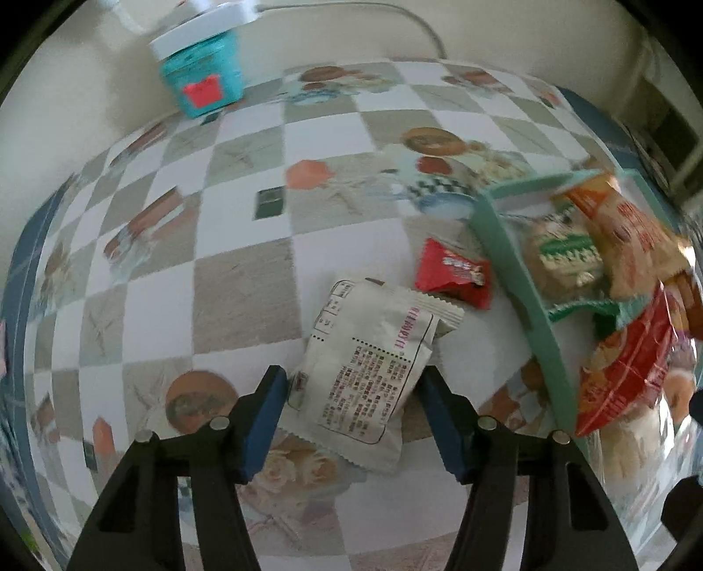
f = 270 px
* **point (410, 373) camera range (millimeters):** 106
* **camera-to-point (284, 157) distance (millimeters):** 178
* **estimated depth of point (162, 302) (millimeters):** 145
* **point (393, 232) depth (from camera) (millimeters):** 153
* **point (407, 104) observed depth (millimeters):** 200
